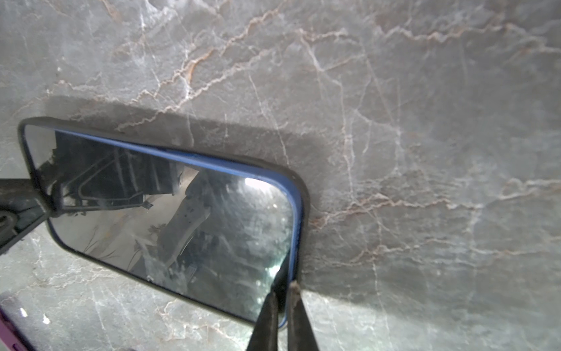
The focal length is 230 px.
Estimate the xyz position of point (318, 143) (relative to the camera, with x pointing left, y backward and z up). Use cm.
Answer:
(-1.4, -8.5, 1.1)

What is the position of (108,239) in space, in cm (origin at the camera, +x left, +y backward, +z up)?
(9.6, -12.9, -3.4)

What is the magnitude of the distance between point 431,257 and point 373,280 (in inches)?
0.90

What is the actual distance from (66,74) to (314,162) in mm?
130

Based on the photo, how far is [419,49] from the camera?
6.9cm

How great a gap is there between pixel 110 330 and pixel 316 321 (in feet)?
0.506

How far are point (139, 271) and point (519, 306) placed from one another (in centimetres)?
17.0

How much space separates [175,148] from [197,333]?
0.336 ft

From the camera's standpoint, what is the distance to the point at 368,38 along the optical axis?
72 millimetres

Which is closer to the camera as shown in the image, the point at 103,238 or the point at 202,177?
the point at 202,177

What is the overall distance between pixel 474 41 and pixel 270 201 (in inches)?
3.13

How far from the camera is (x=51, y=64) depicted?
4.57 inches

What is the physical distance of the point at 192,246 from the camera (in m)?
0.111

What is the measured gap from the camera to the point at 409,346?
0.095 metres

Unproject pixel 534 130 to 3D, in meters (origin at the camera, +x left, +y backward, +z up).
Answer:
(-0.074, -0.065, 0.012)

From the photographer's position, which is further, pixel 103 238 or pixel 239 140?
pixel 103 238

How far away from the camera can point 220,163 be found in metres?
0.096

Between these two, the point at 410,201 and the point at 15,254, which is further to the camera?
the point at 15,254

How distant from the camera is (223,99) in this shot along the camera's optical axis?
92 millimetres

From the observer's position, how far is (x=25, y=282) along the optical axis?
184 mm

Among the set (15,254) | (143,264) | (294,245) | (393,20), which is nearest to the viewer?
(393,20)

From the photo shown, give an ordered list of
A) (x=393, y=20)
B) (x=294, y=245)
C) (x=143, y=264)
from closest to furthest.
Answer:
(x=393, y=20)
(x=294, y=245)
(x=143, y=264)

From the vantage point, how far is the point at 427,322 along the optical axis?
9.0 cm
